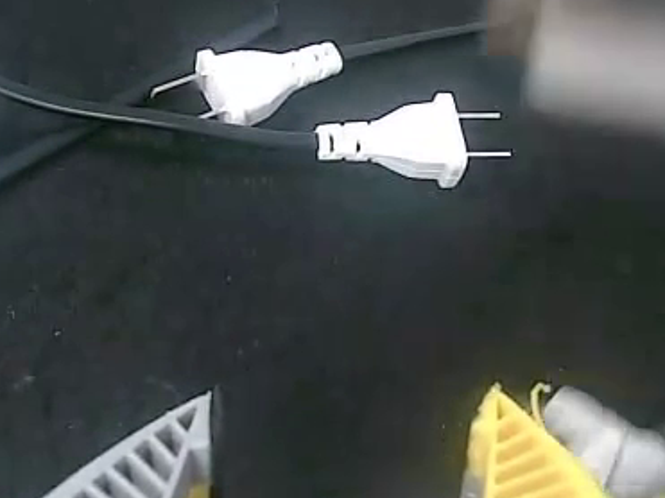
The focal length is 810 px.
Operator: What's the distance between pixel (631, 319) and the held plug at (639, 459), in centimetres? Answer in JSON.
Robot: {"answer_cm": 7.7}
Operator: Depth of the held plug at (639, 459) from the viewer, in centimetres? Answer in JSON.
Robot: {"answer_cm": 14.2}
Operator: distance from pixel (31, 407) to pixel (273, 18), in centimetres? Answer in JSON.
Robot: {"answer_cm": 12.7}
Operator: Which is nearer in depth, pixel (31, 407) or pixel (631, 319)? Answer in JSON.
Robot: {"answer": "pixel (31, 407)"}
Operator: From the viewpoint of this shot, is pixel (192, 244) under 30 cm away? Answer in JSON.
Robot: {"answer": true}
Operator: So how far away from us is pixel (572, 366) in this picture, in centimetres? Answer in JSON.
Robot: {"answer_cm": 20.5}
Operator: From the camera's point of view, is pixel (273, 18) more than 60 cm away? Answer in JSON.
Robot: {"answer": false}
